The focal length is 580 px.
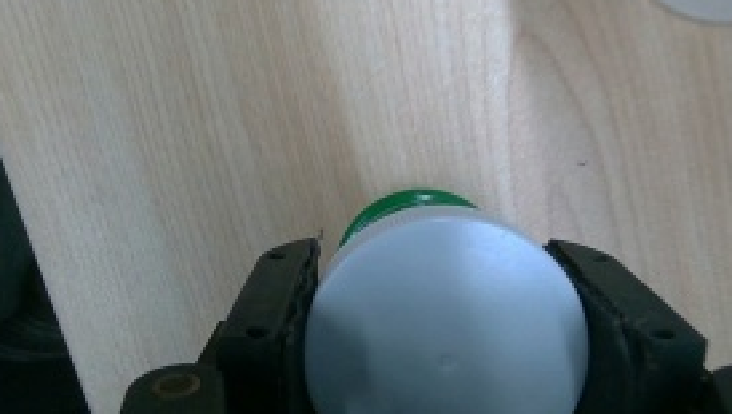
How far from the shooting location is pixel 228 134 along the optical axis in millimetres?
146

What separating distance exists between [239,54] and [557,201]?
0.086 metres

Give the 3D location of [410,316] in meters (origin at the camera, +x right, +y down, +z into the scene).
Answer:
(0.006, 0.015, 0.078)

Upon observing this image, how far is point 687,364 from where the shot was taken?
68 mm

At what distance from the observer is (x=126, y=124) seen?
5.76 inches

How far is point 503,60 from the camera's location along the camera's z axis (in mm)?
142

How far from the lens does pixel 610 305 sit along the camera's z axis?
0.078m

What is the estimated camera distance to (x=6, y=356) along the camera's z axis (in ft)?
0.822

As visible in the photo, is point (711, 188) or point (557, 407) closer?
point (557, 407)

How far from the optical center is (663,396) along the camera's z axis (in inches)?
2.71

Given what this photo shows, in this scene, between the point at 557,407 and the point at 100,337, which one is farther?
the point at 100,337

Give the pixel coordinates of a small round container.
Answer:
[444, 369]

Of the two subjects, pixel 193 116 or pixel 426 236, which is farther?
pixel 193 116

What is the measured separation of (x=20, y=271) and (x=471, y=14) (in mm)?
209

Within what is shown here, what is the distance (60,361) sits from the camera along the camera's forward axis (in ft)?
0.826

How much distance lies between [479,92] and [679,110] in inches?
1.94

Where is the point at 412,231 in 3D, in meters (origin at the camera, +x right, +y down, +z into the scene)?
(0.006, 0.003, 0.079)
